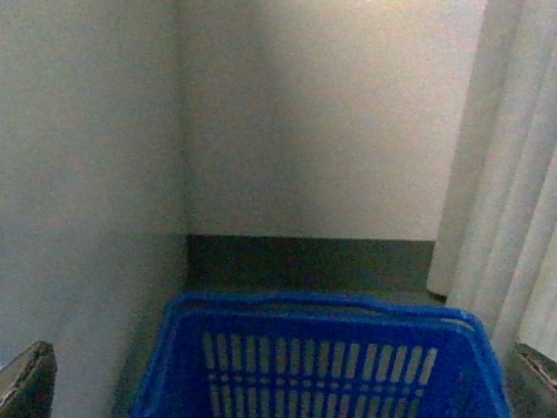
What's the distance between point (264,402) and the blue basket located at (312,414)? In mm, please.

60

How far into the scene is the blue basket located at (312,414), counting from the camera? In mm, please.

655

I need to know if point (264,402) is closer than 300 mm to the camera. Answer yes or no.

No.

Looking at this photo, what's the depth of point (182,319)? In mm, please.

555

